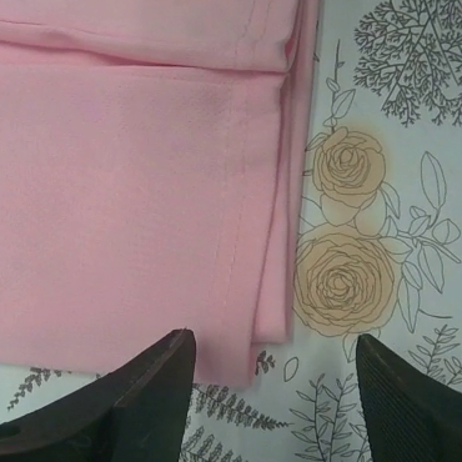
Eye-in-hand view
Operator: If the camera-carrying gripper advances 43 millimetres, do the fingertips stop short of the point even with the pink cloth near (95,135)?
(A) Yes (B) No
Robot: A
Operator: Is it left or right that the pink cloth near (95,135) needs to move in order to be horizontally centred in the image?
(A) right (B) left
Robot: A
